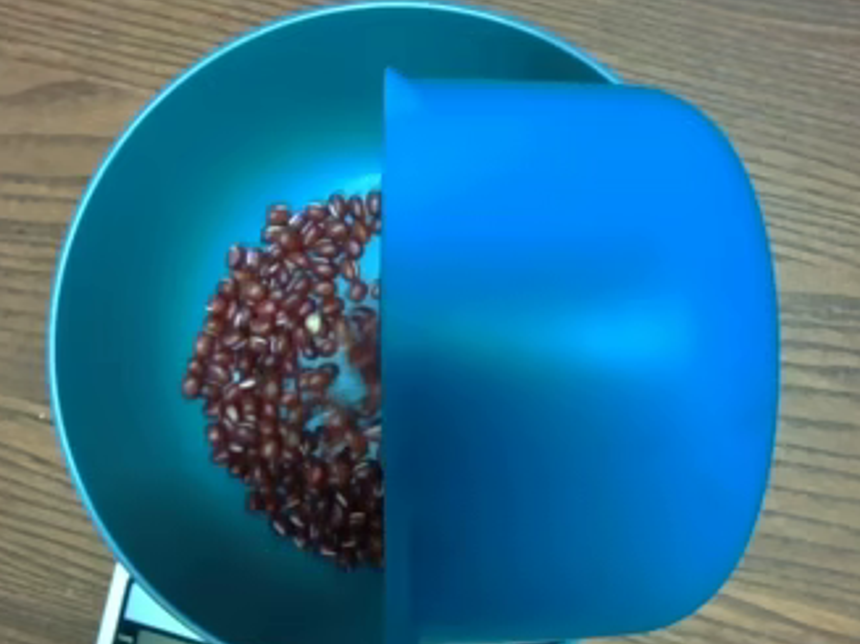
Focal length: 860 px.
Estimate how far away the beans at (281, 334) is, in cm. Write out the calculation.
Physical size ~ 10.0 cm
Endpoints: (280, 204), (283, 538)
Apparent size = sqrt((283 - 280)**2 + (538 - 204)**2) = 334 px
Distance = focal length * physical size / apparent size = 860 * 10.0 / 334 = 25.7 cm
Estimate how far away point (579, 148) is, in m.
0.094
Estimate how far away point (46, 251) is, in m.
0.307
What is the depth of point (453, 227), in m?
0.089
